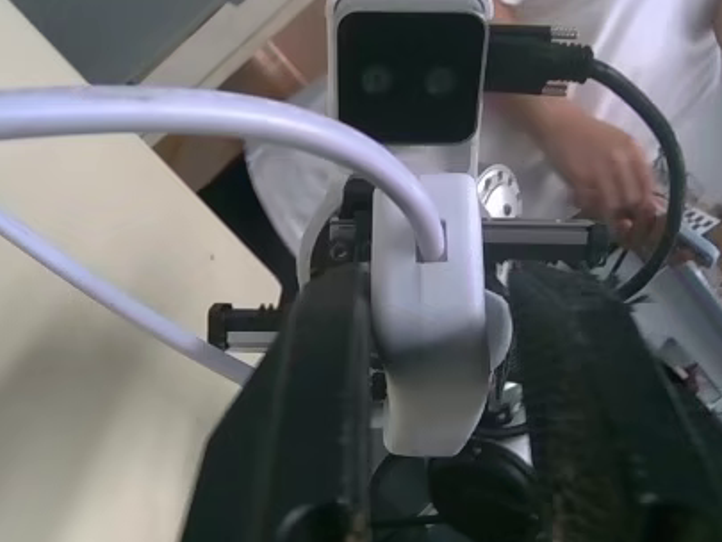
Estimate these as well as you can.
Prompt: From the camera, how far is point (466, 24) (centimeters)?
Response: 15.6

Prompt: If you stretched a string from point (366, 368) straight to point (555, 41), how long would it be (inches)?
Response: 5.0

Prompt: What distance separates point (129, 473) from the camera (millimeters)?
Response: 309

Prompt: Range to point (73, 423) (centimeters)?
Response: 30.0

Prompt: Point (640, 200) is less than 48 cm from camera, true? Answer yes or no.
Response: No.

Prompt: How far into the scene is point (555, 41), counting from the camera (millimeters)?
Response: 168

